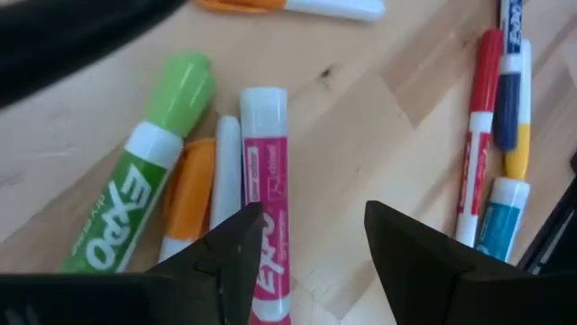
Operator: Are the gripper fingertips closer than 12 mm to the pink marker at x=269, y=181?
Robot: No
